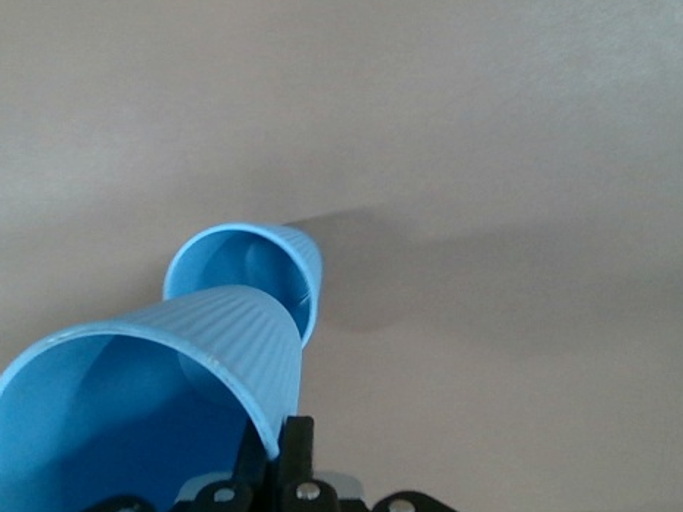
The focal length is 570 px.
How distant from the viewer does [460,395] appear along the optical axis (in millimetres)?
403

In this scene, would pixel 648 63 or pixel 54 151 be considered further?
pixel 54 151

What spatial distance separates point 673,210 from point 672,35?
106mm

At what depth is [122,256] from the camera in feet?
1.383

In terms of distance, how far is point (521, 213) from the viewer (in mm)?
375

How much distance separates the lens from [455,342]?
397 mm

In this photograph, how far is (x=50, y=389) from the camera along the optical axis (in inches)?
6.61

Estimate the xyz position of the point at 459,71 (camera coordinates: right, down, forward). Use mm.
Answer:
(76, -119, 365)

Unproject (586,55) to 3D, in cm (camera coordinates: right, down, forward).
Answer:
(15.2, -12.5, 35.2)

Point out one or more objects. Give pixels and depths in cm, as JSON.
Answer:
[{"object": "standing cup", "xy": [248, 273], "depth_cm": 38.8}, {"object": "held cup", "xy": [139, 405], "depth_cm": 20.9}]

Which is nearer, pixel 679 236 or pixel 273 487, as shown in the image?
pixel 273 487

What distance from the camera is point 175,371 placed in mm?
235

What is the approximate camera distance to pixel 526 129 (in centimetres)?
36.5

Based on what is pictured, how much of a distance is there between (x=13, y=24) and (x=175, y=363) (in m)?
0.321

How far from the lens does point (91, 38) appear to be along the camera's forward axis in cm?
39.4

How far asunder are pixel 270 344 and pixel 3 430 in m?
0.077

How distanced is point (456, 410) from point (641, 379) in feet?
0.401

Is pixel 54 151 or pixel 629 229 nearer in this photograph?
pixel 629 229
